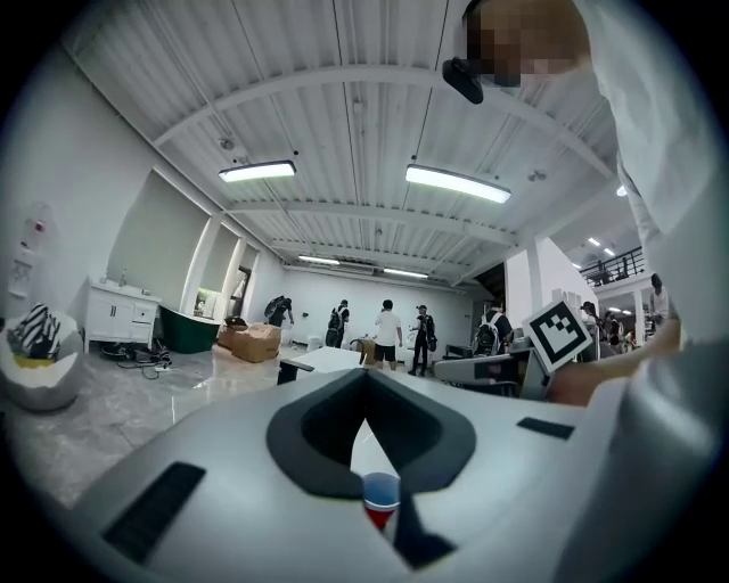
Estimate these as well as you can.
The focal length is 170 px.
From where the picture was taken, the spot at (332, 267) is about 4.73 m away.
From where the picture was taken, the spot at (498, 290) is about 3.77 m away.
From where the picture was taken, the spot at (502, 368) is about 0.14 m away.
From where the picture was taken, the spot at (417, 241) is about 3.43 m away.
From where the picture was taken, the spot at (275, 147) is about 1.61 m away.
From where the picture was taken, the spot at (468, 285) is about 4.46 m away.
